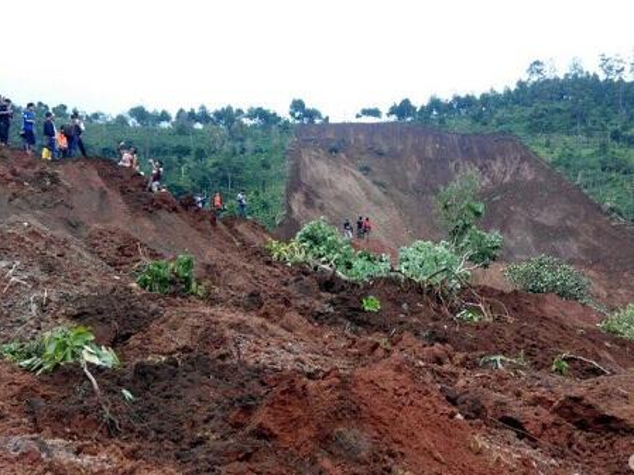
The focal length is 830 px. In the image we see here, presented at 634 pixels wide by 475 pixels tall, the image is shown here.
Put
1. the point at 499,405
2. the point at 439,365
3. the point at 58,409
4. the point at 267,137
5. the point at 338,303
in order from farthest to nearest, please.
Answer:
the point at 267,137 → the point at 338,303 → the point at 439,365 → the point at 499,405 → the point at 58,409

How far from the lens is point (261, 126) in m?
61.8

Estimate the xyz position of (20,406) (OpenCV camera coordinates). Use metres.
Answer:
(-2.02, 1.16, 5.76)

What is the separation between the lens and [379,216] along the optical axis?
45.5m

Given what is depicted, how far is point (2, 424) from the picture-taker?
5.38 m

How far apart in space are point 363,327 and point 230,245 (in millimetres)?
6253

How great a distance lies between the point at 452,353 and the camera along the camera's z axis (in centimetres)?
991

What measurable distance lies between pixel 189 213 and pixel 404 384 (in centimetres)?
1158

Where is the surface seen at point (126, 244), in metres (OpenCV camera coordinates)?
(-3.04, 0.11, 13.43)

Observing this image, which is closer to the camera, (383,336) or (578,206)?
(383,336)

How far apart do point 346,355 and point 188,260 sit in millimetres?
2715

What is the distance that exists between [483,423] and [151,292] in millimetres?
4800

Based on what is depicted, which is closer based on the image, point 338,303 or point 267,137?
point 338,303

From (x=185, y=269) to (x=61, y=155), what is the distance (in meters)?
8.83

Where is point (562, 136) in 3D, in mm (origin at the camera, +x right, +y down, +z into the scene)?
(17036, -7053, 57091)

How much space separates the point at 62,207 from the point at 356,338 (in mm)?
6866

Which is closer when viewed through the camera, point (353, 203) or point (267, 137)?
point (353, 203)

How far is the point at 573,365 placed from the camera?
10.8 meters

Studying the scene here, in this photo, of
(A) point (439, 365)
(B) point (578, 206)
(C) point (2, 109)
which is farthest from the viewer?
(B) point (578, 206)

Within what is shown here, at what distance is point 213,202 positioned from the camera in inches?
1024

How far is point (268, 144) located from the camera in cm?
5487

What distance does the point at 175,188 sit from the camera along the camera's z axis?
3811 cm

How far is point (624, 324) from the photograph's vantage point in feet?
56.1
